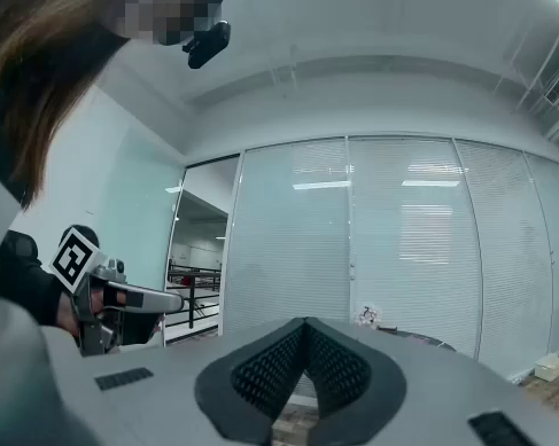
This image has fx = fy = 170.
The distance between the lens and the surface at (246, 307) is 136 centimeters.
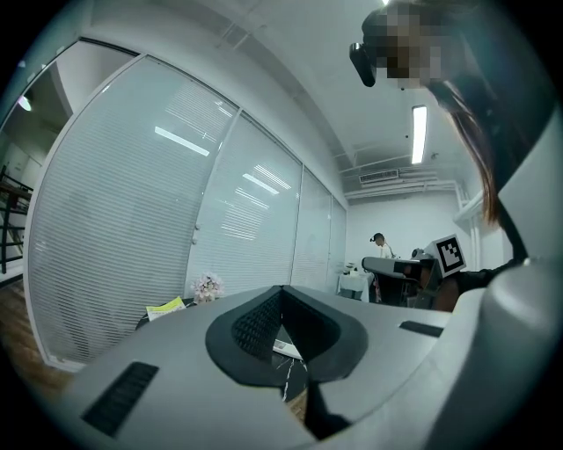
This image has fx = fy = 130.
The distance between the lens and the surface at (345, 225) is 314 centimeters.
